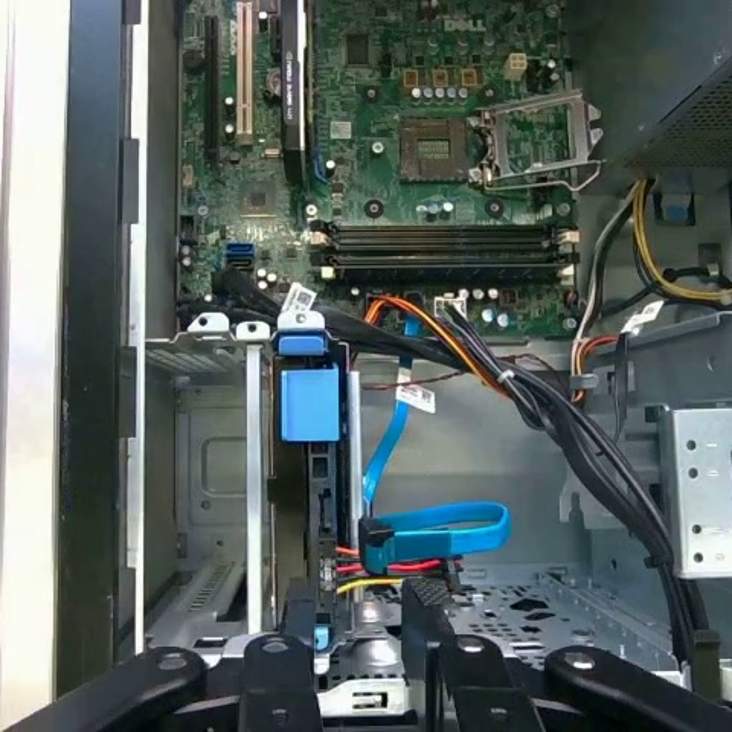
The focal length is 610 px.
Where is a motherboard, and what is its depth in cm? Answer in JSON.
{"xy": [375, 145], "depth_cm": 37.3}
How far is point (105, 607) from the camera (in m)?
0.198
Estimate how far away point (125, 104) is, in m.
0.216
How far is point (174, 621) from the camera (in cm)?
24.8
